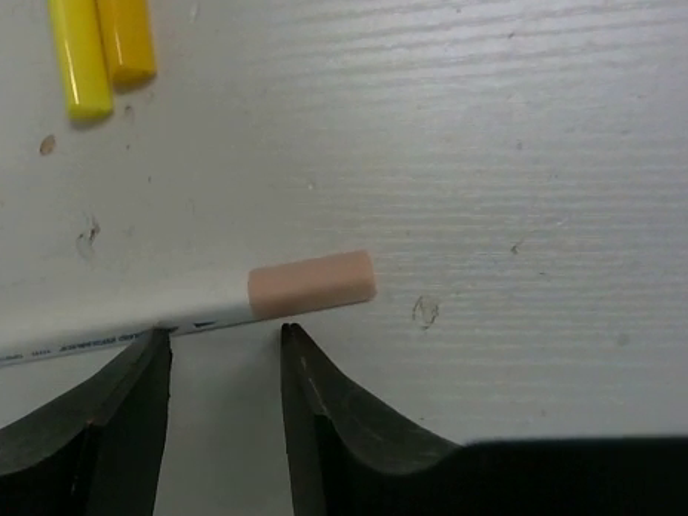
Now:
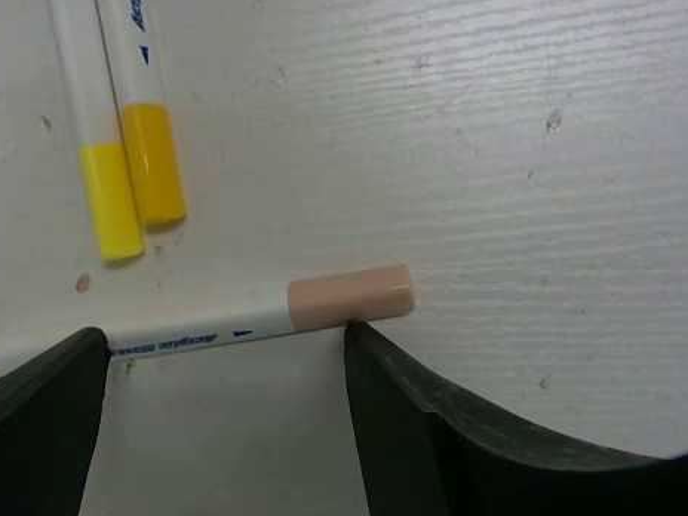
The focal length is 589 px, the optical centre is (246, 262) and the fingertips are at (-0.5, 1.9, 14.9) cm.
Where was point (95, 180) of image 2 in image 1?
[62, 27]
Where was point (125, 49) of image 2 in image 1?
out of view
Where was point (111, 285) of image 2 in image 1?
[78, 149]
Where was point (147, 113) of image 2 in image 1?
out of view
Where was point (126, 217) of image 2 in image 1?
[95, 71]
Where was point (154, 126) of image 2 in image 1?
out of view
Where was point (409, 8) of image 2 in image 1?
out of view
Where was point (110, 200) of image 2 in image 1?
[78, 50]
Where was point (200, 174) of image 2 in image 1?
[173, 29]
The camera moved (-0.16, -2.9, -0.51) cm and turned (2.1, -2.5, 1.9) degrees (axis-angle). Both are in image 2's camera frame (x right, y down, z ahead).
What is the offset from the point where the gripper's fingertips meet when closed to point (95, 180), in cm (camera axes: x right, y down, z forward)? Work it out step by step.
Match in image 1: (62, 27)
Lens distortion: small
Without the rotation = (62, 27) rotated by (-2.1, 2.5, -1.9) degrees = (85, 60)
Shift in y = 60 - 180 = -120 px
Pixels from centre = 60 - 262 = -202 px
Depth = (focal length × move down - pixels from centre × move ahead) / shift = (589 × (-2.9) - (-202) × (-0.51)) / (-120) = (-1708.1 - 103.02) / (-120) = -1811.12 / (-120) = 15.1 cm
Right of the camera = (x - centre x) × depth / focal length = (95 - 246) × 15.1 / 589 = -3.9 cm
Down from the camera = (y - centre y) × depth / focal length = (180 - 262) × 15.1 / 589 = -2.1 cm
Offset = (right, down, depth) - fingertips = (-3.9, -2.1, 15.1) - (-0.5, 1.9, 14.9) = (-3.4, -4.0, 0.2) cm
Between the fingers? no
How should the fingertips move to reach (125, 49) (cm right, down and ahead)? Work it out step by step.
Match in image 1: out of view, so can't triangulate
Depth ≈ 15.2 cm
Right of the camera = (x - centre x) × depth / focal length = (125 - 246) × 15.2 / 589 = -3.1 cm
Down from the camera = (y - centre y) × depth / focal length = (49 - 262) × 15.2 / 589 = -5.5 cm
Offset = (right, down, depth) - fingertips = (-3.1, -5.5, 15.2) - (-0.5, 1.9, 14.9) = (-2.6, -7.4, 0.3) cm
Between the fingers? no
